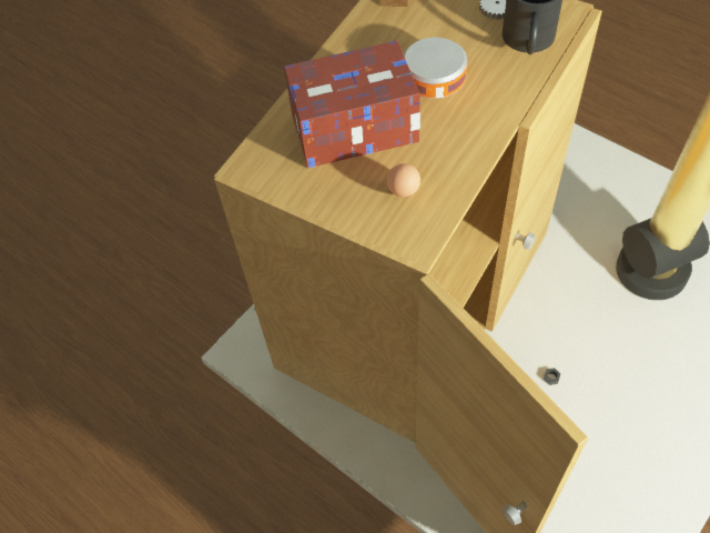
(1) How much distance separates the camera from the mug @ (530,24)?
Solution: 103.7 centimetres
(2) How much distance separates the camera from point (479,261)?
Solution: 124.3 centimetres
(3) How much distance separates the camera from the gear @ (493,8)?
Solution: 114.0 centimetres
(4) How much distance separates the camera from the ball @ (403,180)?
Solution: 95.1 centimetres
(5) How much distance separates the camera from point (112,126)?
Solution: 271.3 centimetres
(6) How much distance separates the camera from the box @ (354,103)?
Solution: 95.3 centimetres
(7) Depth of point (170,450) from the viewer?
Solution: 207.8 centimetres
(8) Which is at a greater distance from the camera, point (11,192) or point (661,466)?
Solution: point (11,192)
